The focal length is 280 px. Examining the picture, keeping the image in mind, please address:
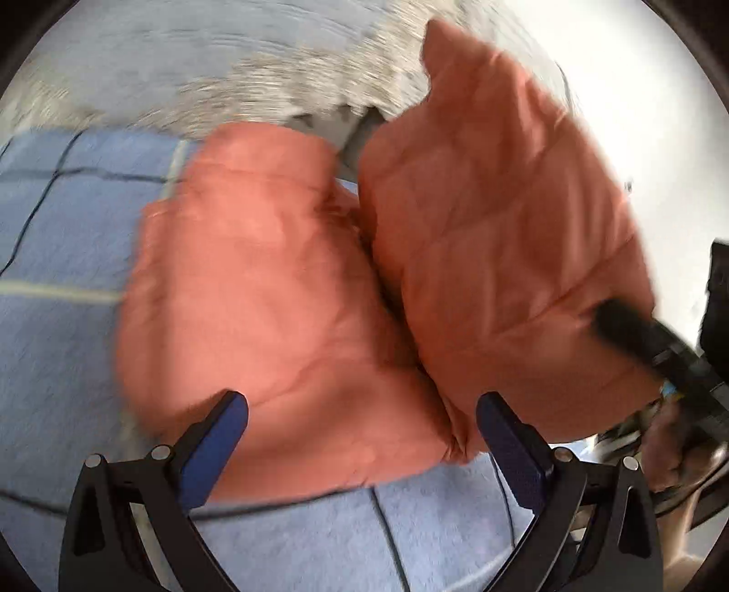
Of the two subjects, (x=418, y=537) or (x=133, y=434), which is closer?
(x=133, y=434)

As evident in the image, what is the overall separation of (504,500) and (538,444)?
26.3 cm

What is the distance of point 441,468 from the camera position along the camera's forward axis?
0.744 ft

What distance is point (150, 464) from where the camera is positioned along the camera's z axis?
0.173ft

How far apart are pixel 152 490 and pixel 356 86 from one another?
0.432 m

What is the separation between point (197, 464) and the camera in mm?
64

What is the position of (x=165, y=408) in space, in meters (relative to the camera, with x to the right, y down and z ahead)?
(-0.083, 0.042, 0.093)

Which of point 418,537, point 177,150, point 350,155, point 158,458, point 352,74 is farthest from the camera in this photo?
point 350,155

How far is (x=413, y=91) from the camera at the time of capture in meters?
0.336

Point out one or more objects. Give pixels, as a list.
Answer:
- orange quilted jacket (318, 283)

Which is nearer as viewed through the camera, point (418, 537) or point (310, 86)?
point (418, 537)

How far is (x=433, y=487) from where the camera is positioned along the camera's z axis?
211 mm

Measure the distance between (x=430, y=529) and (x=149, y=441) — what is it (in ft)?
0.752

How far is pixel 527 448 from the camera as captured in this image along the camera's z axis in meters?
0.075

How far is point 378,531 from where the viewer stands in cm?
16.7

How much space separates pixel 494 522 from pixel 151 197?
1.619 feet

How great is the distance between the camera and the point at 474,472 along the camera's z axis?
24.3 centimetres

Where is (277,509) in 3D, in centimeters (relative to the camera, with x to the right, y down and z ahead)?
(-5.4, 13.0, 14.3)
